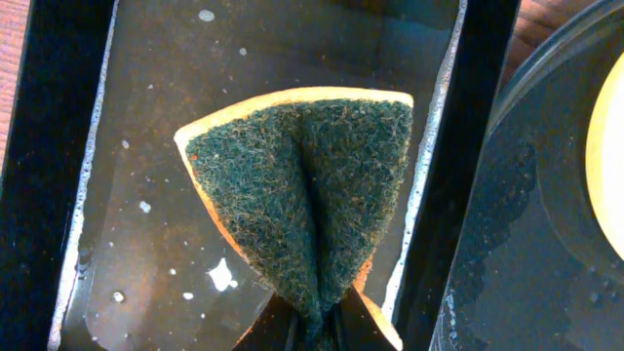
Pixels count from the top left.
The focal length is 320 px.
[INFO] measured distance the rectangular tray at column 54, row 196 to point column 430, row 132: 7.3 inches.
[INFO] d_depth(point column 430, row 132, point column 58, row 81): 1.4 inches.
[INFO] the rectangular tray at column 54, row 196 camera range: 5.6 inches.
